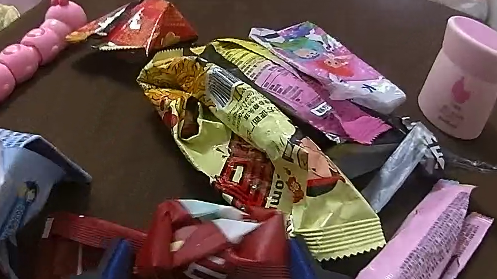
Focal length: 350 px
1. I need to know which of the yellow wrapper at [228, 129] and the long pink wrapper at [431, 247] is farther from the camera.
I think the yellow wrapper.
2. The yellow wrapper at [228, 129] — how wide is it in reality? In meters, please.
Around 0.042m across.
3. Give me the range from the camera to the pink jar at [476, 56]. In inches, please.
It's roughly 6.0in from the lens.
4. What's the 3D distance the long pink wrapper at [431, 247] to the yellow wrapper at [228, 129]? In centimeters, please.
10.9cm or so.
